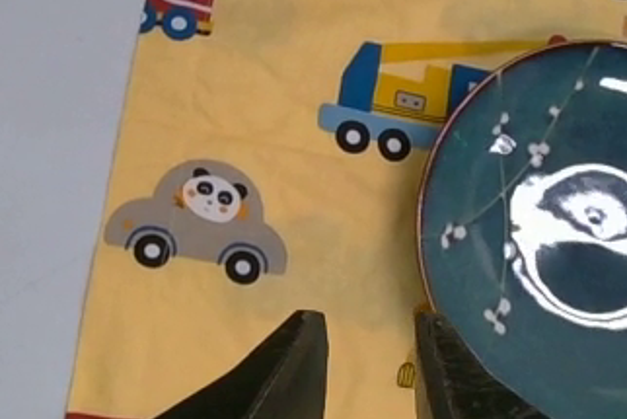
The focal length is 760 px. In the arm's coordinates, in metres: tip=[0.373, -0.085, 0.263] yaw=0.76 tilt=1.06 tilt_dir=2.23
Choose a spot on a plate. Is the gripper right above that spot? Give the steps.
Plate: at (604, 230)
Spot straight below the gripper: (296, 353)
Error right in the picture ≈ 0.167 m
Error up in the picture ≈ 0.066 m
Picture right, in the arm's axes = (cos(yaw), sin(yaw)) = (cos(0.76), sin(0.76)) = (0.725, 0.689)
Picture up, in the arm's axes = (-sin(yaw), cos(yaw)) = (-0.689, 0.725)
Move = error right × picture right + error up × picture up = 0.167 × (0.725, 0.689) + 0.066 × (-0.689, 0.725) = (0.076, 0.163) m
Goal = tip + move = (0.373, -0.085) + (0.076, 0.163) = (0.449, 0.078) m
Distance to move = √(0.076² + 0.163²) = 0.180 m
Lined up (within 0.02 m)? 0.180 ≥ 0.02, so no
